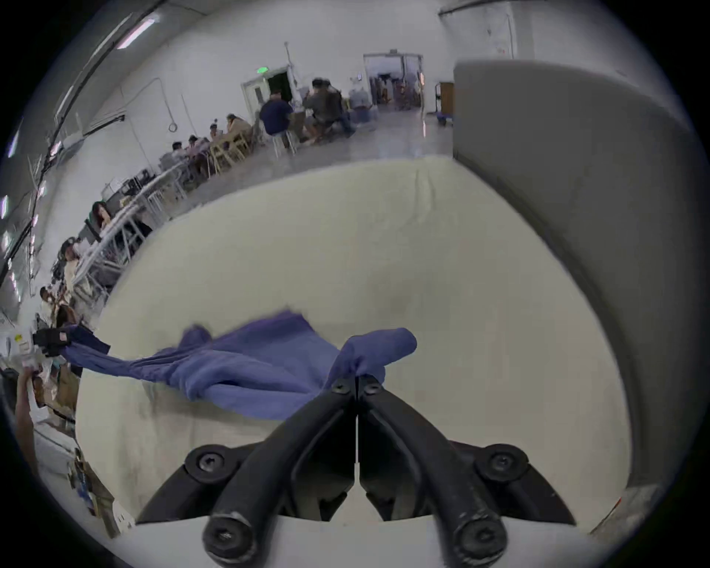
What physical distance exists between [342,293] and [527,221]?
1.836 feet

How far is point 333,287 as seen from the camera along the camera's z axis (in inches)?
16.09

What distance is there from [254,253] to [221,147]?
4.521 m

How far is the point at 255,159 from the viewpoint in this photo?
10.691 ft

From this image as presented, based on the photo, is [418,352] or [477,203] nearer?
[418,352]

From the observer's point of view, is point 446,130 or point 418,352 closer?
point 418,352

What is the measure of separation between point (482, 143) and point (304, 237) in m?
0.750

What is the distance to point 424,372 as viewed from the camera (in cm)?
28.2

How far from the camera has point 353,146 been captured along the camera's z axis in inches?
104.49

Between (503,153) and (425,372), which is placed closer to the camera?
(425,372)

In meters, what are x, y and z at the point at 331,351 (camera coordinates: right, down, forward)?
(-0.037, 0.107, 0.323)

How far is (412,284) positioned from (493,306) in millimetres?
160

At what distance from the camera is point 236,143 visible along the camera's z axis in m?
3.406

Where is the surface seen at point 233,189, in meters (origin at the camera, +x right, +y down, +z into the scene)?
(-1.649, -1.283, 2.356)

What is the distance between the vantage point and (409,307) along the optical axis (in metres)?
0.355

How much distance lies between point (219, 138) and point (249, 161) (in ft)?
3.337

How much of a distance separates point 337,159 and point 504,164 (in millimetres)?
2292

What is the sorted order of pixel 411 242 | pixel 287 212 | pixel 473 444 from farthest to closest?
pixel 287 212
pixel 411 242
pixel 473 444

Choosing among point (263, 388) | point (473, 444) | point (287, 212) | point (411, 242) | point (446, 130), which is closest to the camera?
point (473, 444)

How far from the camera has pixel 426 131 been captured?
305.1 centimetres

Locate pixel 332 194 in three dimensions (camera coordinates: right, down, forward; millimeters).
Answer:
(-76, -299, 660)

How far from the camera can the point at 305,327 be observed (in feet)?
1.179

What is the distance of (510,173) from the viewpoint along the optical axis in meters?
0.498
